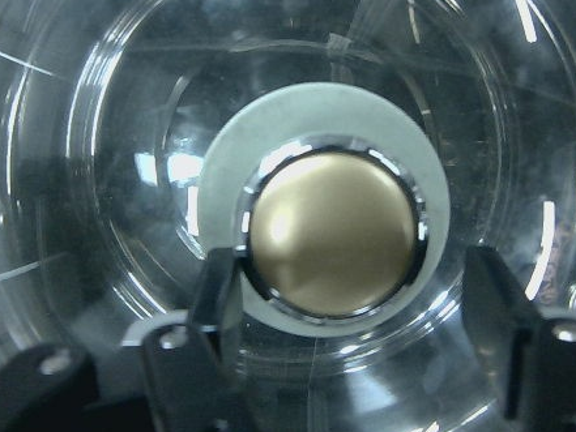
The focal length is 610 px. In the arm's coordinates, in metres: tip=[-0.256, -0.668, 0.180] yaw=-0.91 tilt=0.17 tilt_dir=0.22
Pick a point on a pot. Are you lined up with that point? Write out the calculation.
Pot: pixel (243, 18)
Going straight down, the gripper lands at: (355, 281)
Error right in the picture ≈ -0.030 m
Error up in the picture ≈ 0.074 m
Picture right, in the arm's axes = (cos(yaw), sin(yaw)) = (cos(-0.91), sin(-0.91)) = (0.614, -0.790)
Picture up, in the arm's axes = (-sin(yaw), cos(yaw)) = (0.790, 0.614)
Move = error right × picture right + error up × picture up = -0.030 × (0.614, -0.790) + 0.074 × (0.790, 0.614) = (0.040, 0.069) m
Target = tip + move = (-0.256, -0.668) + (0.040, 0.069) = (-0.216, -0.599) m
Distance to move = √(0.040² + 0.069²) = 0.080 m
Lined up (within 0.02 m)? 0.080 ≥ 0.02, so no
